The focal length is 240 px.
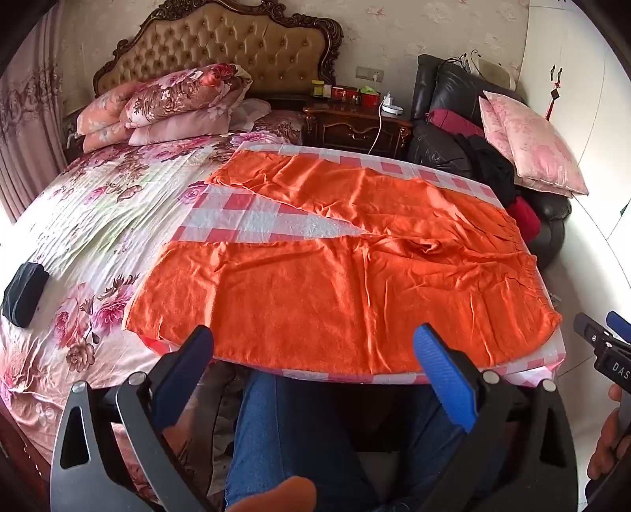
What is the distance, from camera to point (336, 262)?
1.245ft

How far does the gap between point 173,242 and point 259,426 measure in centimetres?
34.7

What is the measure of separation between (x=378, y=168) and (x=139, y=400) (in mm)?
670

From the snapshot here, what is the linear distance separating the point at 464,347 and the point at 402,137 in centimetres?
119.0

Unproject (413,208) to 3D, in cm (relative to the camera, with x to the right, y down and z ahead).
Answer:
(21.2, -10.9, 48.5)

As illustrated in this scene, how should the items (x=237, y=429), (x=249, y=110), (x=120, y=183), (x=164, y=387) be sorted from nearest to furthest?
(x=164, y=387)
(x=237, y=429)
(x=120, y=183)
(x=249, y=110)

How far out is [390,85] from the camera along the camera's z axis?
1.260 m

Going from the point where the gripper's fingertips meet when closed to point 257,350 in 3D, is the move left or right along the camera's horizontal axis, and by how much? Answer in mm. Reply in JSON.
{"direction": "left", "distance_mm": 71}

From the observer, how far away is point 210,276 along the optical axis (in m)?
0.355

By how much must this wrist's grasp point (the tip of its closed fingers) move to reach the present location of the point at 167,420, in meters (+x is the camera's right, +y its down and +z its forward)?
(-0.053, 0.024, -0.069)

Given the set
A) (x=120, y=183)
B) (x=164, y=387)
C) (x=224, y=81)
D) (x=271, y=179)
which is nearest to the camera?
(x=164, y=387)

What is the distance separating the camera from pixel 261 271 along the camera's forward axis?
0.368 metres

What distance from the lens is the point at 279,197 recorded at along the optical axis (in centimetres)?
49.4

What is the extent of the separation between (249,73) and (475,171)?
4.753 ft

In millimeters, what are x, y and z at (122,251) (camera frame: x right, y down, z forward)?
(-546, -25, 535)

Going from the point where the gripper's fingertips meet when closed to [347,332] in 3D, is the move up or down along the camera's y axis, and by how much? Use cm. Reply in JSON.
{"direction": "down", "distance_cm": 6.1}

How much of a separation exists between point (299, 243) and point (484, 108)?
1297 millimetres

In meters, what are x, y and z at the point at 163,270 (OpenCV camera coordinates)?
(-0.256, 0.019, 0.358)

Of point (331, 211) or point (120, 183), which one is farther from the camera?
point (120, 183)

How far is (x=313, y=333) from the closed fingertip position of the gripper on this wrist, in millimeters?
188

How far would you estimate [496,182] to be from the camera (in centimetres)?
76.6

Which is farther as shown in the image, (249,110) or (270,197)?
(249,110)

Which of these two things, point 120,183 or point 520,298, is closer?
point 520,298

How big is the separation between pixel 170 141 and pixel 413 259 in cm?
132.5

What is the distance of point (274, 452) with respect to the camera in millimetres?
245

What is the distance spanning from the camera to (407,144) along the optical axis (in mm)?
1163

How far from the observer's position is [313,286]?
0.355 metres
